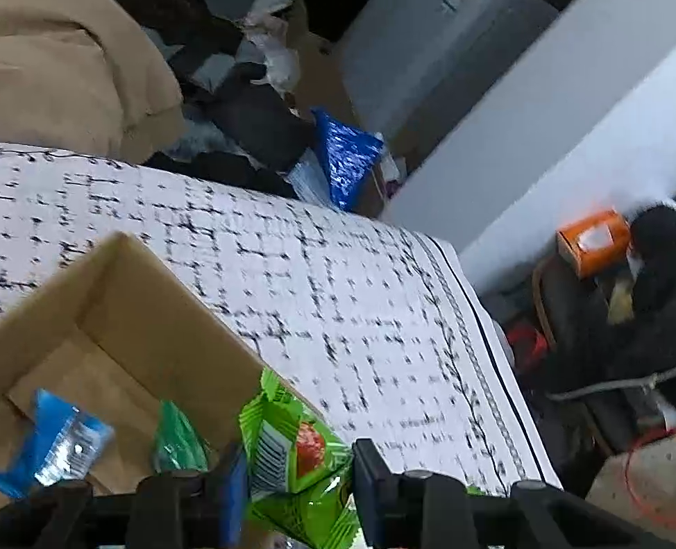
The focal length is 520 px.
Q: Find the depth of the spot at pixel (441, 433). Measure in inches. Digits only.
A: 17
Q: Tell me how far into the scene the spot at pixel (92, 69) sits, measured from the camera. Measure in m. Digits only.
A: 0.57
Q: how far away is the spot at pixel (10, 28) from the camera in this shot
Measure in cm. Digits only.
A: 53
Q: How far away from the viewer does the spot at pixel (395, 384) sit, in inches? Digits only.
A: 17
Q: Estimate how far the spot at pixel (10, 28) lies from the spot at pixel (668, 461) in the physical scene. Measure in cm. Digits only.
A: 106
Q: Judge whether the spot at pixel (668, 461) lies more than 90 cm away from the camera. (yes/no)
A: No
